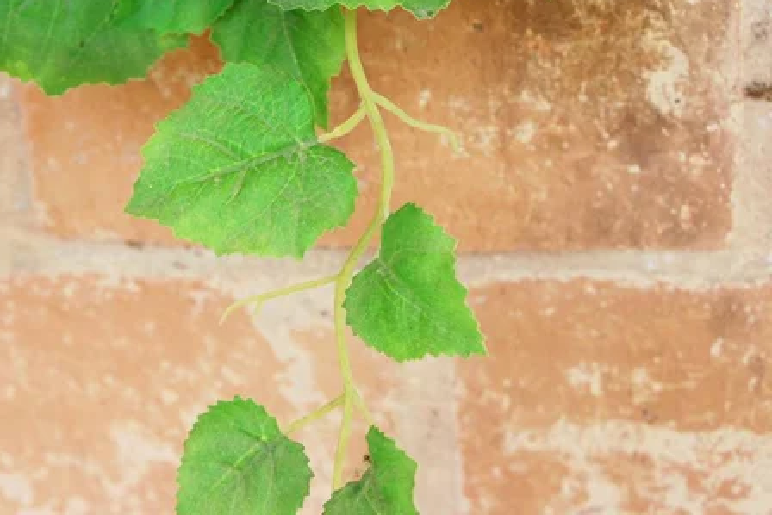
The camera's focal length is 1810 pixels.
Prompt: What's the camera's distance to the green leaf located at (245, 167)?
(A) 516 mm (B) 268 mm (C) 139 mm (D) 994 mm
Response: A

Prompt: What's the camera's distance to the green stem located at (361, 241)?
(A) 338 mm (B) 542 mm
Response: B

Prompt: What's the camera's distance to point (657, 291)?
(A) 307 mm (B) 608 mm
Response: B

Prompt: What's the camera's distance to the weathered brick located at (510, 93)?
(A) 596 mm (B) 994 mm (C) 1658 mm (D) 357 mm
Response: A

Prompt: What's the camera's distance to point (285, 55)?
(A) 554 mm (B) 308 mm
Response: A

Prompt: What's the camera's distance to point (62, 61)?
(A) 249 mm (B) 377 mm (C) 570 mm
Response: C

